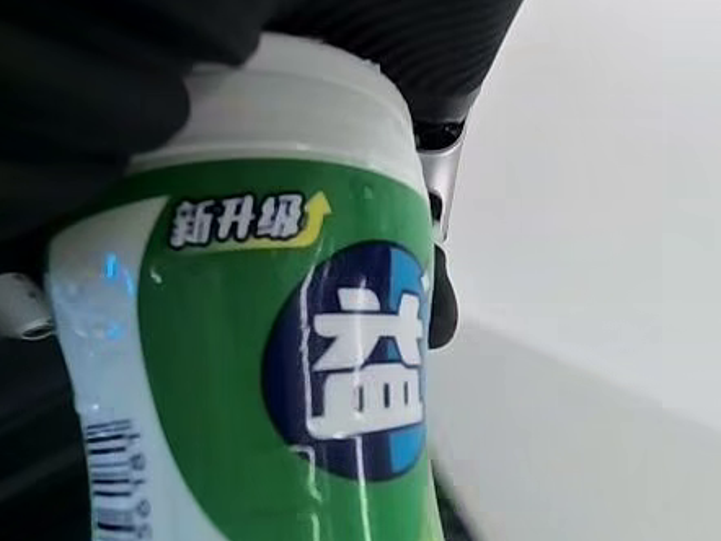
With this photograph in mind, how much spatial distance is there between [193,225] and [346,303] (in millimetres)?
21

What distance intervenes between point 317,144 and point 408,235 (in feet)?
0.06

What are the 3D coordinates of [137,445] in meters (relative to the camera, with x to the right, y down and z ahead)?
(-0.027, 0.022, 0.061)

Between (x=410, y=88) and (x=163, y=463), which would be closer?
(x=163, y=463)

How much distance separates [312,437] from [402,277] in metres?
0.02

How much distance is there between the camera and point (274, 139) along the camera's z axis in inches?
2.42

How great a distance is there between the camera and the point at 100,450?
6.4 cm

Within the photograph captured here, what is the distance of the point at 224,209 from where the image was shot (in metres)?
0.06

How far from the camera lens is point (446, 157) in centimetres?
10.4

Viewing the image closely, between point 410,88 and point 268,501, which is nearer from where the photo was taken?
point 268,501

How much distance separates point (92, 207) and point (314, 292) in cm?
2.9

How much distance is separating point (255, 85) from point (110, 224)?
0.02 m

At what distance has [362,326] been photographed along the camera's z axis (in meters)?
0.06

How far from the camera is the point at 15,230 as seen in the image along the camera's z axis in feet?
0.19

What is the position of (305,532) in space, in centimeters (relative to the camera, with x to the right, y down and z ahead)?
(-0.6, 3.1, 5.9)

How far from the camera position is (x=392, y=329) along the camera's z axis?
0.07 m

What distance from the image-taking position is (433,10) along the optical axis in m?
0.07

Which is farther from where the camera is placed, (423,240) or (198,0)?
(423,240)

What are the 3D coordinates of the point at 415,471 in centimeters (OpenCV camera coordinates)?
(0.8, 2.8, 7.1)

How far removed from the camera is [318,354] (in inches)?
2.42

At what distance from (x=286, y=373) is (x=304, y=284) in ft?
0.04
